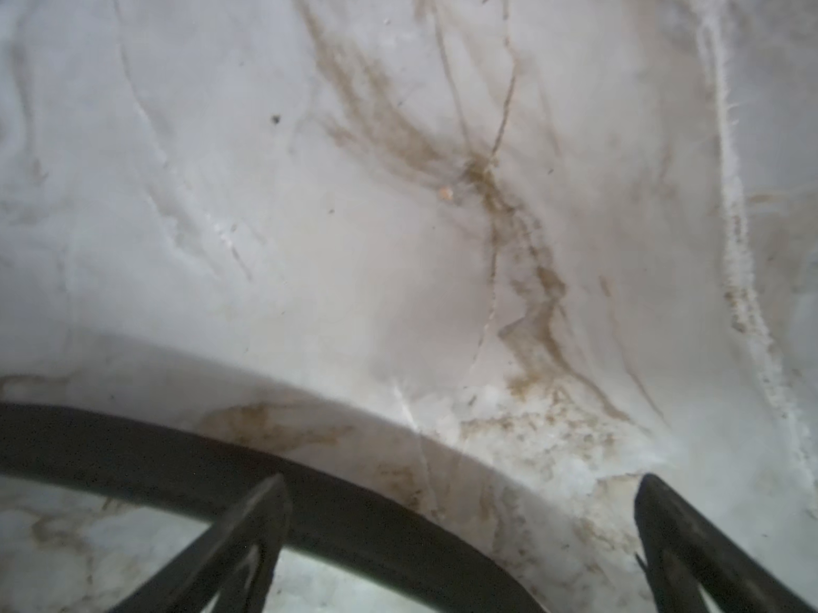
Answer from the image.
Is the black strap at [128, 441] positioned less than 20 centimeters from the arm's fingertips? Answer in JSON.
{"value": true}
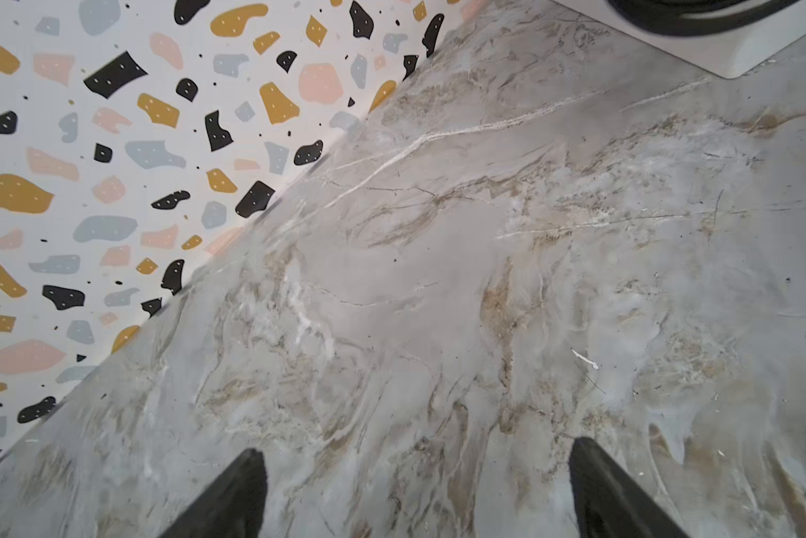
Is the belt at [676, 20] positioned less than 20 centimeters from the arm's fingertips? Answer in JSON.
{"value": false}
